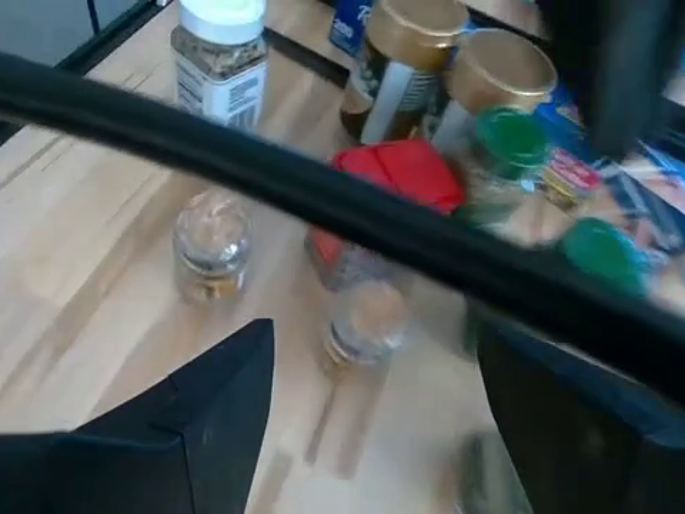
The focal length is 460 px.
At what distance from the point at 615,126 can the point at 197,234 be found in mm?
176

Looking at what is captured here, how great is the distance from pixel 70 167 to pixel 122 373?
142mm

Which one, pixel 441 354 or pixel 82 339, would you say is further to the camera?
pixel 441 354

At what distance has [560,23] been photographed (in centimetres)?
13.7

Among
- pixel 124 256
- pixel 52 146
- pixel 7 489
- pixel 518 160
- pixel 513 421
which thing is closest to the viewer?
pixel 7 489

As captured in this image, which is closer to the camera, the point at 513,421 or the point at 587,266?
the point at 513,421

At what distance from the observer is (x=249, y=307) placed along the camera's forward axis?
0.271 m

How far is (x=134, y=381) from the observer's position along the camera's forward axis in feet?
0.767

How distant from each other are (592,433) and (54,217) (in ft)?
0.964

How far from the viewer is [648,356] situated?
47 mm

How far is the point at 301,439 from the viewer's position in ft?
0.787

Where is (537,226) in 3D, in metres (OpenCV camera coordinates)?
(0.155, -0.024, 0.369)

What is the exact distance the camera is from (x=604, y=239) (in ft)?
0.712

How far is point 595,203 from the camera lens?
1.196 feet

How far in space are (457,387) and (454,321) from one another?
4.3cm

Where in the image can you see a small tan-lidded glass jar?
(363,321)

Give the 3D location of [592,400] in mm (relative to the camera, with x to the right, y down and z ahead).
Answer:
(36, 21, 67)

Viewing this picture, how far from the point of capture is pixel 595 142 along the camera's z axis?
136mm

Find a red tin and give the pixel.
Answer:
(398,187)

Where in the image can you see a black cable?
(300, 164)
